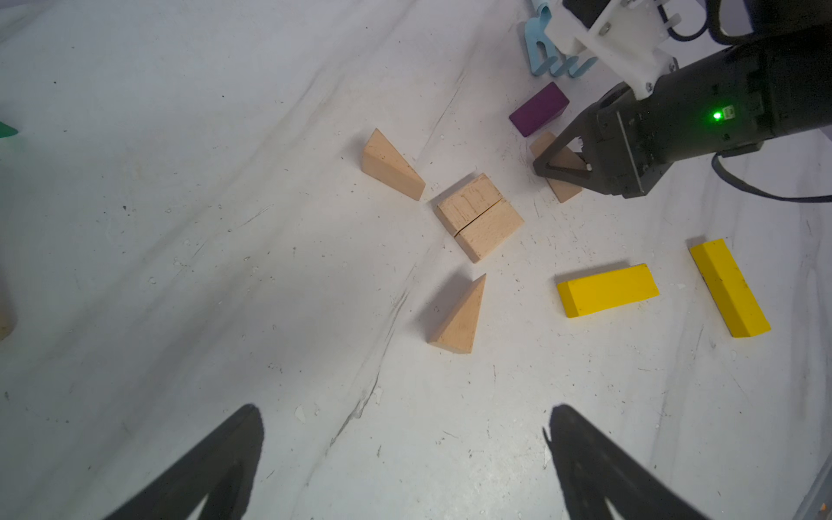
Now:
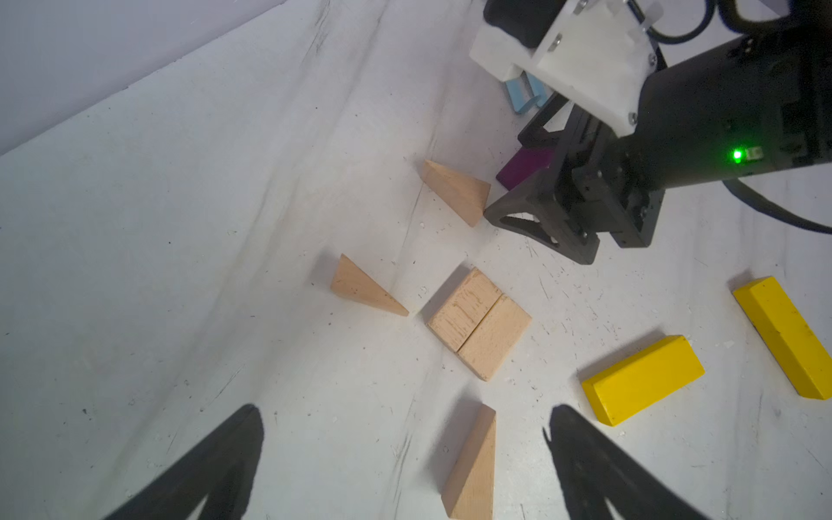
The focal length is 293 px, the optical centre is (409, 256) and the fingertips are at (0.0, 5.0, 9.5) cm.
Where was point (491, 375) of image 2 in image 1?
[484, 256]
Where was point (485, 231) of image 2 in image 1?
[494, 154]
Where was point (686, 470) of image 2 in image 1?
[634, 371]
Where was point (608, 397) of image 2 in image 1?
[578, 293]
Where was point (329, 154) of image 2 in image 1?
[372, 64]
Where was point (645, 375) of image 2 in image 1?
[609, 284]
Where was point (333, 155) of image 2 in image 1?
[375, 66]
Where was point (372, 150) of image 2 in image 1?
[408, 70]
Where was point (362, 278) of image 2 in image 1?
[390, 149]
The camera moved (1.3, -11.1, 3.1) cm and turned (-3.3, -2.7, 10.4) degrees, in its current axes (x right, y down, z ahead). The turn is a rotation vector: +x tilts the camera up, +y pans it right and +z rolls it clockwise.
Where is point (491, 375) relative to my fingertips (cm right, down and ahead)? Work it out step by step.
In image 1: (484, 256)
Lens distortion: small
With the camera's turn undone = (484, 256) rotated by (3.3, 2.7, -10.4) degrees = (496, 224)
Shift in y = 224 - 375 = -151 px
Pixels from centre = 224 - 256 = -32 px
Depth = (focal length · move down - pixels from centre · move ahead) / shift = (293 · (-11.1) - (-32) · 3.1) / (-151) = (-3252.3 - (-99.2)) / (-151) = -3153.1 / (-151) = 20.9 cm
Right of the camera ≈ 5.9 cm
Down from the camera ≈ 8.0 cm
Offset = (right, down, depth) - fingertips = (5.9, 8.0, 20.9) - (0.0, 5.0, 9.5) = (5.9, 3.0, 11.4) cm
Is that point where the fingertips would close? no
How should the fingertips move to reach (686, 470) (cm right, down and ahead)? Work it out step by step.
In image 1: (634, 371)
Lens distortion: small
With the camera's turn undone = (634, 371) rotated by (3.3, 2.7, -10.4) degrees = (669, 312)
Shift in y = 312 - 470 = -158 px
Pixels from centre = 312 - 256 = 56 px
Depth = (focal length · move down - pixels from centre · move ahead) / shift = (293 · (-11.1) - 56 · 3.1) / (-158) = (-3252.3 - 173.6) / (-158) = -3425.9 / (-158) = 21.7 cm
Right of the camera ≈ 20.6 cm
Down from the camera ≈ 15.0 cm
Offset = (right, down, depth) - fingertips = (20.6, 15.0, 21.7) - (0.0, 5.0, 9.5) = (20.6, 10.0, 12.2) cm
Is that point where the fingertips would close? no
